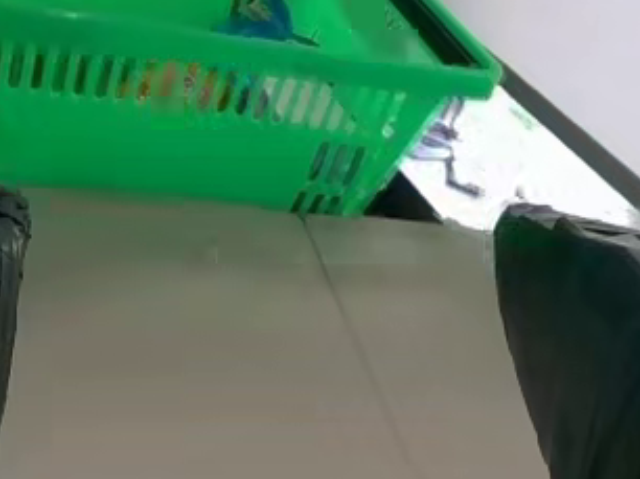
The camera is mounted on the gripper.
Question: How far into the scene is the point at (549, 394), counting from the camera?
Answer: That's 10 centimetres.

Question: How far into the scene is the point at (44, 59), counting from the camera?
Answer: That's 41 centimetres.

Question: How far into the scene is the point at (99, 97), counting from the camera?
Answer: That's 44 centimetres.

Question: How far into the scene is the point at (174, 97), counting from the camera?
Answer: That's 46 centimetres.

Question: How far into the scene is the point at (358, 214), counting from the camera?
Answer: That's 58 centimetres.

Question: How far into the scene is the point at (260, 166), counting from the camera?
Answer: That's 52 centimetres.

